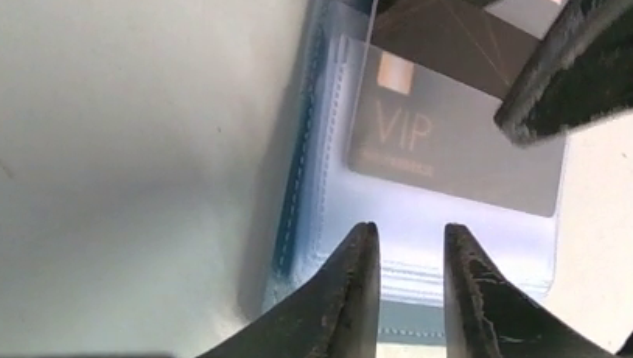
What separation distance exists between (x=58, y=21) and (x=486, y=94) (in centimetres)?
11.0

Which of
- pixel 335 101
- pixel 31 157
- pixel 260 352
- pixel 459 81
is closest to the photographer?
pixel 260 352

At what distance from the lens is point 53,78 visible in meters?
0.138

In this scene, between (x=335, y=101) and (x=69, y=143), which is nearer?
(x=69, y=143)

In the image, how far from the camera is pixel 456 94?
0.594ft

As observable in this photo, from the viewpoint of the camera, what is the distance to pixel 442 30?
0.178 m

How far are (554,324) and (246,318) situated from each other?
9.1 cm

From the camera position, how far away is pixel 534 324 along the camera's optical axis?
0.086 meters

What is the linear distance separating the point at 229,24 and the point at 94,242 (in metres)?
0.056

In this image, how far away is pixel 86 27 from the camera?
0.141 metres

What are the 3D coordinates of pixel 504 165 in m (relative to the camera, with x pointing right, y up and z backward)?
(0.056, 0.004, -0.192)

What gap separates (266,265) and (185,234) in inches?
0.86

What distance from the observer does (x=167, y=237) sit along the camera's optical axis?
15.1 centimetres

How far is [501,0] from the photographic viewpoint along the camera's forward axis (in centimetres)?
19.0

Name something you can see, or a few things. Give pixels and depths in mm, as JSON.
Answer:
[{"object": "grey VIP card", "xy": [408, 134], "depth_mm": 172}]

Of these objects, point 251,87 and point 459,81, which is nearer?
point 251,87

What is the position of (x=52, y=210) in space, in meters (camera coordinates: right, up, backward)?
(-0.050, -0.006, -0.138)

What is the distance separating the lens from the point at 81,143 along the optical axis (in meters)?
0.141
